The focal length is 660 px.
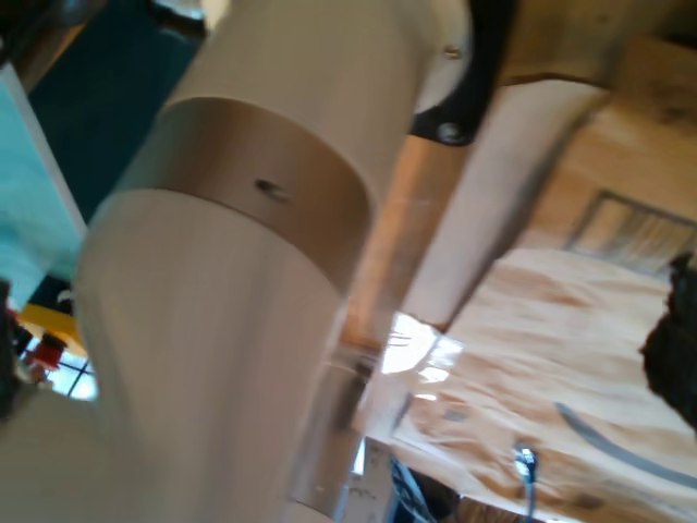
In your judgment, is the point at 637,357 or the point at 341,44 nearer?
the point at 341,44

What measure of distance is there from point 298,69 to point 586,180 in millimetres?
107

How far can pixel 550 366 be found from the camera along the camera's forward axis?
1.333 ft

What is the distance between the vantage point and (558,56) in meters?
0.31

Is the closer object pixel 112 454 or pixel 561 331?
pixel 112 454

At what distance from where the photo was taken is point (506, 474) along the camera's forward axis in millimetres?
623

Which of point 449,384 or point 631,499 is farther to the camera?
point 631,499

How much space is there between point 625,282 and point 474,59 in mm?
124

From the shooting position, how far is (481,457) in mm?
615

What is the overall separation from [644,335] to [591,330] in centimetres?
2.7

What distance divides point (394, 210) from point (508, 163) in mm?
194

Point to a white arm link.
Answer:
(240, 251)

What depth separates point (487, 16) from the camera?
0.29 metres

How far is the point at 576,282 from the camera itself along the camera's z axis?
29.7cm

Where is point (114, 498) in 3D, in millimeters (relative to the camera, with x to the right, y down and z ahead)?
(-56, 56, 161)

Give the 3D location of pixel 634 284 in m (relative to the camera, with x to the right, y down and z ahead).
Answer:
(0.118, 0.008, 0.274)

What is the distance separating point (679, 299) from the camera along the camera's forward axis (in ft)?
0.43

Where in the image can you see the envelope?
(545, 327)

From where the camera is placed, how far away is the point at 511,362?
422 mm
